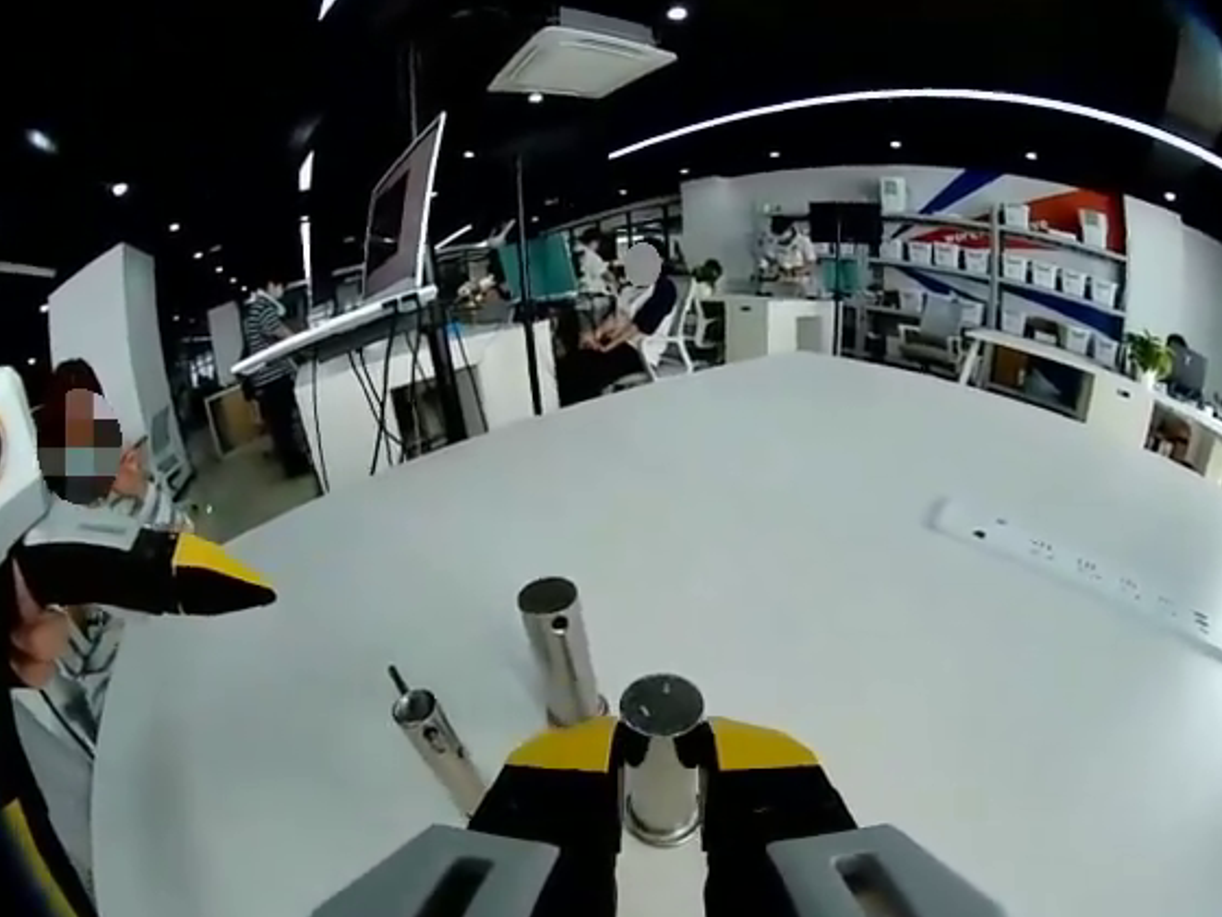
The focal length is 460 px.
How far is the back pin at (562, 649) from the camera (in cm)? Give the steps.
True size ≈ 1.7 cm
Endpoints: (537, 656), (588, 643)
Size in pixels = √((588 − 537)² + (656 − 643)²) = 53 px
Depth = focal length × true size ÷ size in pixels = 460 × 1.7 ÷ 53 = 14.8 cm
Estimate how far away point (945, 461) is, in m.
0.374
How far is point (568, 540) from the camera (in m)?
0.297
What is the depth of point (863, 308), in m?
4.186
